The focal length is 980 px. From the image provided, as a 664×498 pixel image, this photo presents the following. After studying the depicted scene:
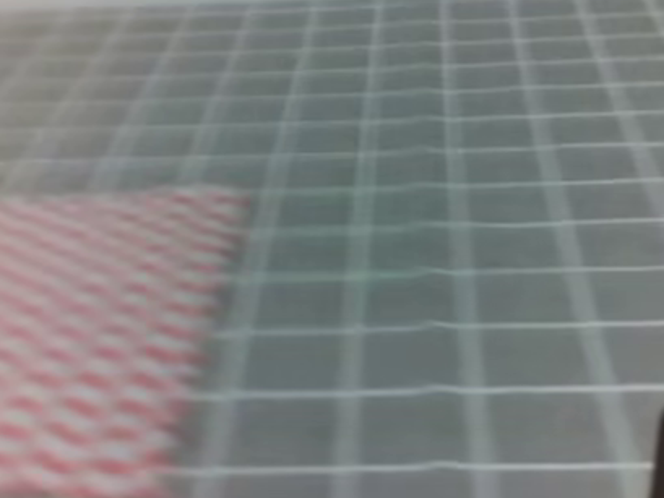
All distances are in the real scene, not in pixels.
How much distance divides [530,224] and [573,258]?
0.108 feet

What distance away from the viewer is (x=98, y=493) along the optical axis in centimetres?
33.1

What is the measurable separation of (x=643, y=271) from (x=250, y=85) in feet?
0.961

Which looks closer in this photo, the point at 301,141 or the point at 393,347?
the point at 393,347

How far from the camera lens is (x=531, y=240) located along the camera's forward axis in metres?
0.430

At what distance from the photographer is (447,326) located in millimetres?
384

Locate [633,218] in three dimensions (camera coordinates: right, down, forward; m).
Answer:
(0.133, -0.014, 0.437)

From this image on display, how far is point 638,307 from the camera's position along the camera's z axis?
1.254ft

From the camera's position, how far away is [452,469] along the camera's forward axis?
321 millimetres

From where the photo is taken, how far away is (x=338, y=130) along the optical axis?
542mm

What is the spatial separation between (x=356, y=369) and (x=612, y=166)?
0.615 ft

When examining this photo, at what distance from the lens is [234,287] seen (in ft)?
1.390

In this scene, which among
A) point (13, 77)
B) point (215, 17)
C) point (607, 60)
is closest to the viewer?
point (607, 60)

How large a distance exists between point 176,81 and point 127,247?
0.630ft

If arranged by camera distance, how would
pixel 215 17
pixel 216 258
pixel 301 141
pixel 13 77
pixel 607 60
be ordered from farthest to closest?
1. pixel 215 17
2. pixel 13 77
3. pixel 607 60
4. pixel 301 141
5. pixel 216 258

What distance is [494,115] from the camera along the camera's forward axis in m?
0.539

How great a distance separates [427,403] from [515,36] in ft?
1.145

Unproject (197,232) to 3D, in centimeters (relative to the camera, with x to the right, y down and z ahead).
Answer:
(-6.4, -0.8, 46.6)

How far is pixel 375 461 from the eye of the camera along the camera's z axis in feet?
1.074

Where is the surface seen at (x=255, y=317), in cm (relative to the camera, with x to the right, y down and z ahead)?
(-3.1, 2.8, 40.3)

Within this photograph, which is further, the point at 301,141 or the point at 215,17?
the point at 215,17

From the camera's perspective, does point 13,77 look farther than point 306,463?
Yes

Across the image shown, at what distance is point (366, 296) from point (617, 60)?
0.266 metres
